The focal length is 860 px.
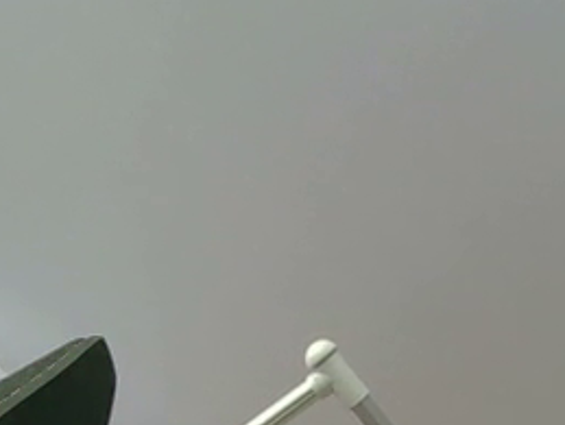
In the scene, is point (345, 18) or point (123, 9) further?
point (123, 9)

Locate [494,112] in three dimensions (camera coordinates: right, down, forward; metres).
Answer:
(0.209, -0.099, 0.833)

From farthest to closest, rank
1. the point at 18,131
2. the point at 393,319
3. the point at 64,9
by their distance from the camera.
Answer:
the point at 18,131
the point at 64,9
the point at 393,319

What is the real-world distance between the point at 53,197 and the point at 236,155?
286 millimetres

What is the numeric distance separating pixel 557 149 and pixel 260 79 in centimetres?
32.9

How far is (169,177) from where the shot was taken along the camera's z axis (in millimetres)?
1037

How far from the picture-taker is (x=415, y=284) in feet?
3.022

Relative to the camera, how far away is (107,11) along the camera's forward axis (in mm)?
1014

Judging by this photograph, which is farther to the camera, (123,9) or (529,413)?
(123,9)

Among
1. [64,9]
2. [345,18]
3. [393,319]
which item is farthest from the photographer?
[64,9]

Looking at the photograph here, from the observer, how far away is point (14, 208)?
1173 mm

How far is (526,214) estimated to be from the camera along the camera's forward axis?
2.766ft

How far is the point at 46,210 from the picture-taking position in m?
1.145

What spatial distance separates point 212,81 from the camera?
0.975 m

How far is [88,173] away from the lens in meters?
1.096

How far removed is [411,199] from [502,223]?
3.96 inches

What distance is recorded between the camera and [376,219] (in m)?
0.922

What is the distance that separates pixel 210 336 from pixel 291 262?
160mm

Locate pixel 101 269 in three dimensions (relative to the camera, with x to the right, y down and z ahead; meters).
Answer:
(-0.228, 0.073, 1.126)

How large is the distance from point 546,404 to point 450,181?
261 mm

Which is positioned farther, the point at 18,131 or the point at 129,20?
the point at 18,131

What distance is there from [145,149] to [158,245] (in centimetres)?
11.9

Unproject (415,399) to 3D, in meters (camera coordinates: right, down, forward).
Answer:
(0.152, 0.214, 0.961)
